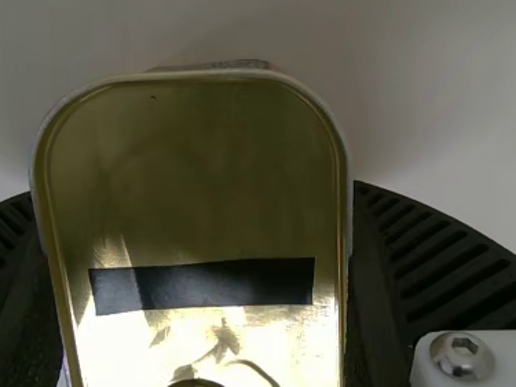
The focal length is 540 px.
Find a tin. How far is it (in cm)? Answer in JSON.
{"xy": [193, 189], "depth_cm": 9.2}
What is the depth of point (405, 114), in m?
0.140
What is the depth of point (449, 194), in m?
0.145
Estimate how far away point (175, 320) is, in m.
0.096
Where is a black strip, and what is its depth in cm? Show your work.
Location: (281, 281)
Endpoints: (93, 291), (313, 279)
Size in the image = √((313 - 93)² + (291 - 279)²) = 220 px
True size ≈ 3.9 cm
Depth = focal length · true size / size in the image = 540 · 3.9 / 220 = 9.6 cm
